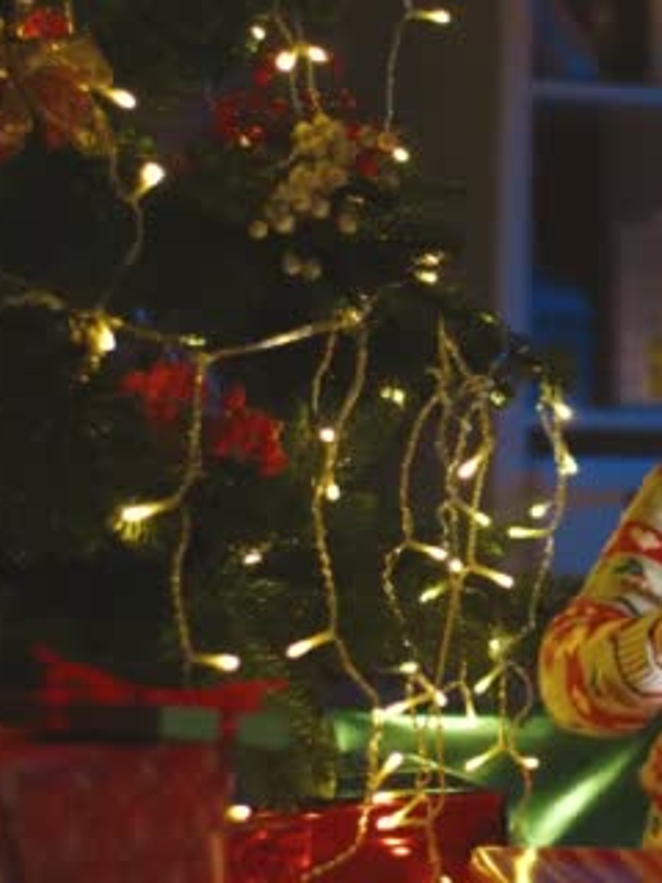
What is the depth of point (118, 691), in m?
2.738
